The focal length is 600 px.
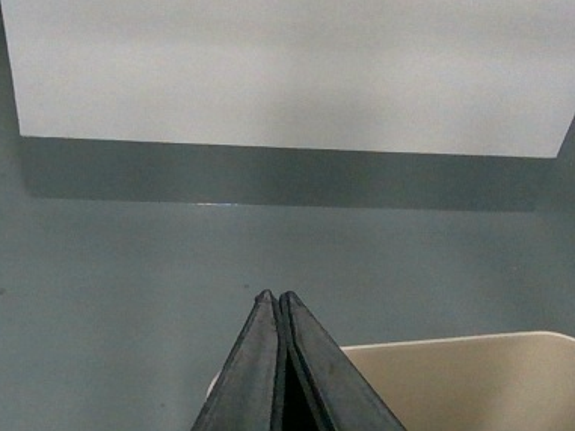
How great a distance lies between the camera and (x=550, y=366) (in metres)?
0.595

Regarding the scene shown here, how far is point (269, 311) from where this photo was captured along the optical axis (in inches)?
3.67

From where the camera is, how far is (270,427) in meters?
0.071

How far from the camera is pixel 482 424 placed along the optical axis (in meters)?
0.648

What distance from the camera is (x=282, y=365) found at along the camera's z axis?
81 millimetres

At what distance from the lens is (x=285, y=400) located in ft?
0.276

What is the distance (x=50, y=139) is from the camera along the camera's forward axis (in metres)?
0.913

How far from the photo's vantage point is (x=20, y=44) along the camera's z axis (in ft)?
2.651

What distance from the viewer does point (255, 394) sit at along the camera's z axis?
0.075 m

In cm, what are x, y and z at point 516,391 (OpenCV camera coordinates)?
(22.2, 17.1, 62.2)
